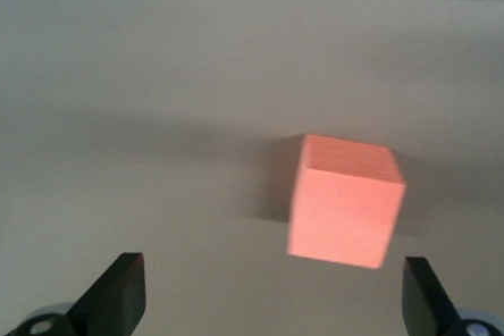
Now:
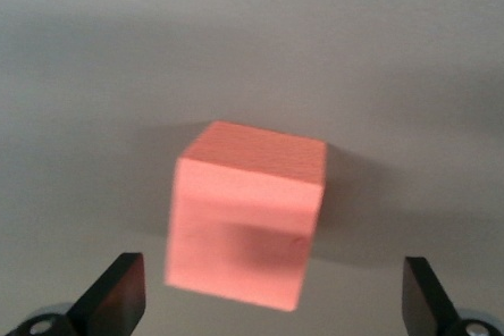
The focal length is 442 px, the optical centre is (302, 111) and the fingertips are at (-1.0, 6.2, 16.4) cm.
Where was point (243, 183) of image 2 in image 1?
[348, 184]
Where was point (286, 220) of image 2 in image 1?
[377, 209]
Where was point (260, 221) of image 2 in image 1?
[359, 210]
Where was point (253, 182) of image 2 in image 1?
[355, 183]
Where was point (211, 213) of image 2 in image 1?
[324, 205]
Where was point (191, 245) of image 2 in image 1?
[308, 227]
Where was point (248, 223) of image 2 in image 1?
[350, 211]
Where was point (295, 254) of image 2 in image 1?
[382, 231]
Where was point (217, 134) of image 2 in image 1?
[316, 146]
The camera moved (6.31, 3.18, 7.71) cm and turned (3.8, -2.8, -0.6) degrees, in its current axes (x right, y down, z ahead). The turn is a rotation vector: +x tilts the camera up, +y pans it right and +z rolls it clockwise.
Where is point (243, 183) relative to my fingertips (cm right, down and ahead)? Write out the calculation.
In image 1: (348, 184)
Lens distortion: small
Corrected for the turn = (348, 184) rotated by (-3.8, 2.8, 0.6) degrees = (370, 216)
Parallax in x = 370 − 243 = 127 px
Pixels from centre = 370 − 302 = 68 px
Depth = (focal length × move right − pixels from centre × move ahead) / parallax = (442 × 6.31 − 68 × 7.71) / 127 = (2789.02 − 524.28) / 127 = 2264.74 / 127 = 17.8 cm
Right of the camera = (x − centre x) × depth / focal length = (243 − 302) × 17.8 / 442 = -2.4 cm
Down from the camera = (y − centre y) × depth / focal length = (183 − 111) × 17.8 / 442 = 2.9 cm
From the fingertips = (right, down, depth) − fingertips = (-2.4, 2.9, 17.8) − (-1.0, 6.2, 16.4) = (-1.4, -3.3, 1.4) cm
Is that point where the fingertips would close? no
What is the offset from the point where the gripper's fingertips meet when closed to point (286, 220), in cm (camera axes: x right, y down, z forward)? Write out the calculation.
In image 1: (377, 209)
Lens distortion: small
Corrected for the turn = (377, 209) rotated by (-3.8, 2.8, 0.6) degrees = (400, 242)
Parallax in x = 400 − 286 = 114 px
Pixels from centre = 400 − 302 = 98 px
Depth = (focal length × move right − pixels from centre × move ahead) / parallax = (442 × 6.31 − 98 × 7.71) / 114 = (2789.02 − 755.58) / 114 = 2033.44 / 114 = 17.8 cm
Right of the camera = (x − centre x) × depth / focal length = (286 − 302) × 17.8 / 442 = -0.6 cm
Down from the camera = (y − centre y) × depth / focal length = (220 − 111) × 17.8 / 442 = 4.4 cm
From the fingertips = (right, down, depth) − fingertips = (-0.6, 4.4, 17.8) − (-1.0, 6.2, 16.4) = (0.4, -1.8, 1.4) cm
Is that point where the fingertips would close? no
